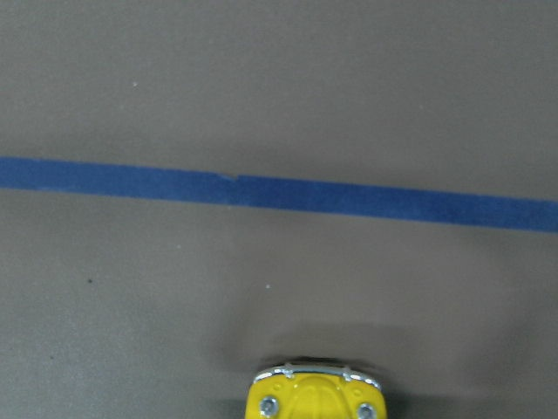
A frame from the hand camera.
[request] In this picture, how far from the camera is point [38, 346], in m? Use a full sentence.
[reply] In this image, the depth of point [38, 346] is roughly 0.153 m.
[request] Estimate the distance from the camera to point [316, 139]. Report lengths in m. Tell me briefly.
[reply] Point [316, 139] is at a depth of 0.118 m.
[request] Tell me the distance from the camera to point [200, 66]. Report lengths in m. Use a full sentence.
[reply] As far as I can tell, point [200, 66] is 0.112 m from the camera.
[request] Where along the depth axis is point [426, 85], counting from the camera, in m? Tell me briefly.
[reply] From the lens, point [426, 85] is about 0.112 m away.
